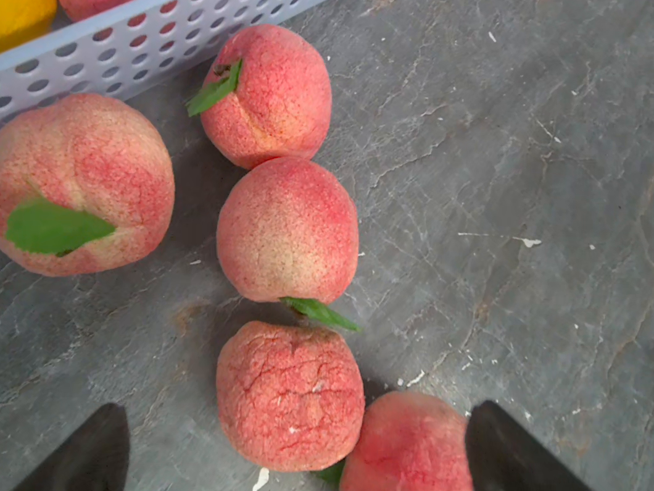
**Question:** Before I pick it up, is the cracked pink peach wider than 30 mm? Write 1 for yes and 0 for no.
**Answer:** 1

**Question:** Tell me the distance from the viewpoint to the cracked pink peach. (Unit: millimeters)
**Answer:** Looks like 171 mm.

